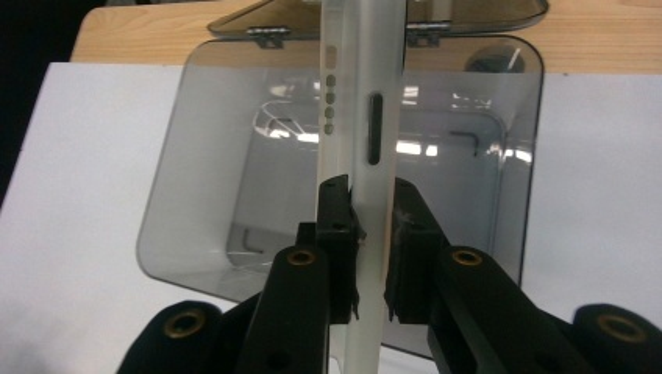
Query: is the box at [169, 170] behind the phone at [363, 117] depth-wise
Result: Yep.
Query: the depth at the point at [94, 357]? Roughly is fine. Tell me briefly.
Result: Maybe 0.34 m.
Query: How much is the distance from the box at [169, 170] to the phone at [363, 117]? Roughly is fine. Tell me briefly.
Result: roughly 0.21 m
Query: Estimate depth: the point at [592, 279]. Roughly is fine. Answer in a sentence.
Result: The depth is 0.23 m.
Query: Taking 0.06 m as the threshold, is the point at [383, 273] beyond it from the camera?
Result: Yep.
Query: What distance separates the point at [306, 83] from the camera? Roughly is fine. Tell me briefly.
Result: 0.32 m.
